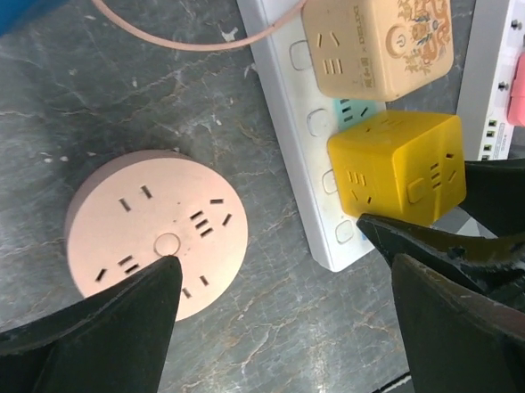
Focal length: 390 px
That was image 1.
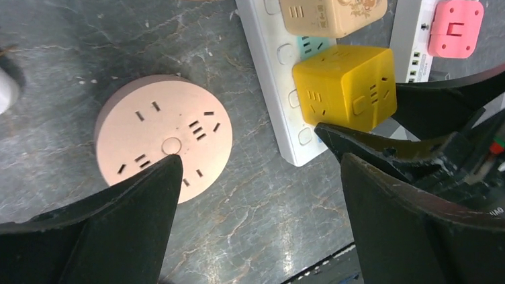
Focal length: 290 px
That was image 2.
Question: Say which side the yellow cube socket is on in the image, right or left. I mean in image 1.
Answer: right

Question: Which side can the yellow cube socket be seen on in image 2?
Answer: right

